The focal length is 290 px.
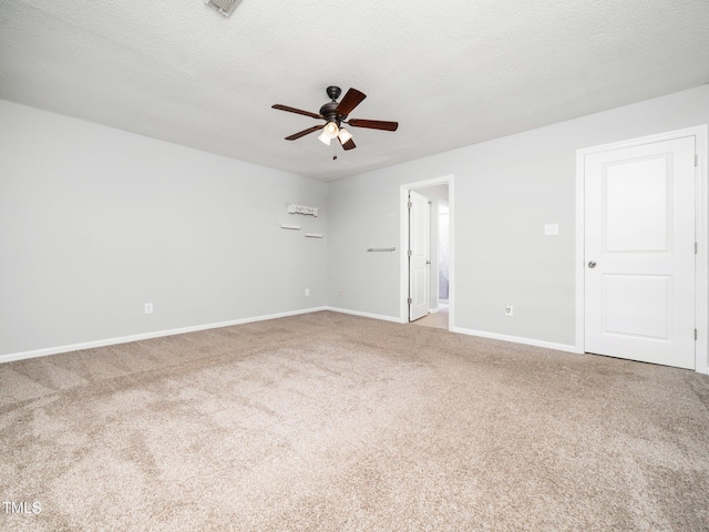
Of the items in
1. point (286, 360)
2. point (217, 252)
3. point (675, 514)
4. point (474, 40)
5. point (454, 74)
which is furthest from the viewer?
point (217, 252)

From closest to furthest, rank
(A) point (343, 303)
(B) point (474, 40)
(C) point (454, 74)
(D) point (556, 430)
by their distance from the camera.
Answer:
(D) point (556, 430), (B) point (474, 40), (C) point (454, 74), (A) point (343, 303)

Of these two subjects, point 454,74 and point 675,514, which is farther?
point 454,74

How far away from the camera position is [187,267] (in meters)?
4.07

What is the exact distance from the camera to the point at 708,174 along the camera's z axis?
2.54 metres

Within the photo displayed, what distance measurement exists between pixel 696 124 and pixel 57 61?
17.5 feet

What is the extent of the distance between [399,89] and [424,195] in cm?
304

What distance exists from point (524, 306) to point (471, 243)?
3.30 ft

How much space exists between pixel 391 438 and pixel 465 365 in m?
1.43

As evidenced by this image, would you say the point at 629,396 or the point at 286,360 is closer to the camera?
the point at 629,396

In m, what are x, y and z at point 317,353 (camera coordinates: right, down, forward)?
(-0.40, 0.93, 3.14)

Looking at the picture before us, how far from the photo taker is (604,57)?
2.18m

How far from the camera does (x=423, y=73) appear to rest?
7.81 ft

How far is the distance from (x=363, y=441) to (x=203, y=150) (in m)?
4.26

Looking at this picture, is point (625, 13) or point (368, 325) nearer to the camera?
point (625, 13)

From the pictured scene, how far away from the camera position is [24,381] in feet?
7.77

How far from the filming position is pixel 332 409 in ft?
6.36

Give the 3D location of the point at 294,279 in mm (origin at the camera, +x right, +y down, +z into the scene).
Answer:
(-1103, 253, 5367)

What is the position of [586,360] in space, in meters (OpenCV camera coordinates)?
(2.28, 0.93, 2.88)

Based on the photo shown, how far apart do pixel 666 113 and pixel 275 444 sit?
4.21m

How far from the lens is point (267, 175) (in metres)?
4.96

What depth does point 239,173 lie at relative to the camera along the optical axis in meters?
4.61

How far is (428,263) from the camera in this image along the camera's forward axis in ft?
17.8
